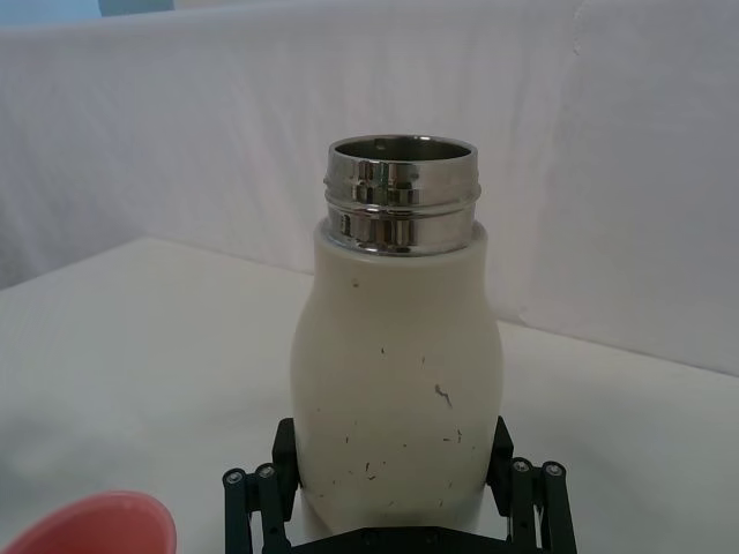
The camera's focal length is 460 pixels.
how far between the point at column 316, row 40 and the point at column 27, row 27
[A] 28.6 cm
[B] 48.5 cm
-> B
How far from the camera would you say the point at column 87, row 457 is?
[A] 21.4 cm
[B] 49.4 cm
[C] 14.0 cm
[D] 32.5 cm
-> D
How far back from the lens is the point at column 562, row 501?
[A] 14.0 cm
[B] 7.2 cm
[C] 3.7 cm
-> A
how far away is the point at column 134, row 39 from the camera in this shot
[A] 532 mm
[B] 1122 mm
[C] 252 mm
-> A
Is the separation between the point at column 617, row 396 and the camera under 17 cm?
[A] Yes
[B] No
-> B
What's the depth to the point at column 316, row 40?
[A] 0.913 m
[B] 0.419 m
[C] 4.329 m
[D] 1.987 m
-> B
